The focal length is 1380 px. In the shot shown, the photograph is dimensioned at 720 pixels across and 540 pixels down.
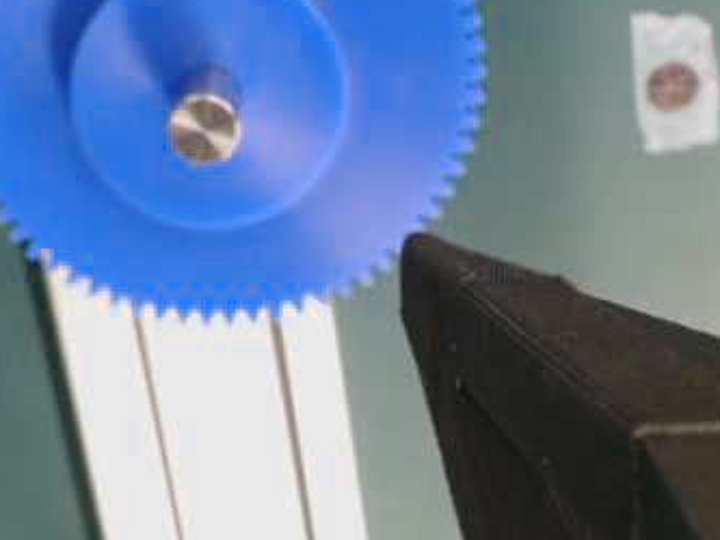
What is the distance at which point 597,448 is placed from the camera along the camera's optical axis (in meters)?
0.104

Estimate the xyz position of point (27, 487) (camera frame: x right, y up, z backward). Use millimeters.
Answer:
(-92, -60, -376)

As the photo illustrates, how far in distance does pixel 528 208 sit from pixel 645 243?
0.032 metres

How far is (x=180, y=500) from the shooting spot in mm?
361

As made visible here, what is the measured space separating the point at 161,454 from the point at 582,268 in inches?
4.70

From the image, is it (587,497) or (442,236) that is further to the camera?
(442,236)

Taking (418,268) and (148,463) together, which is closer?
(418,268)

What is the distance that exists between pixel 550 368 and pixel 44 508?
0.949ft

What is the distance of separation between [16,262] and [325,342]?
0.081m

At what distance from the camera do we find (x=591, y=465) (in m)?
0.105

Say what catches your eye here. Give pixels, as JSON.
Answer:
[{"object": "silvery shaft", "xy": [204, 124]}]

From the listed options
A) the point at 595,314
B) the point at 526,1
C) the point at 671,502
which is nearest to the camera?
the point at 671,502

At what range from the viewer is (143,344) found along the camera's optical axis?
33.9cm

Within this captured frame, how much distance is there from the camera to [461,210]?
0.356 m

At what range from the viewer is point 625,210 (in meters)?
0.362

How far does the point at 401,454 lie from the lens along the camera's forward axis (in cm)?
37.7

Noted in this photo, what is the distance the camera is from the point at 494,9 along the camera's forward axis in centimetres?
33.6

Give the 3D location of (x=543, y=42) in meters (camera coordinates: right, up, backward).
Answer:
(0.045, 0.056, -0.341)
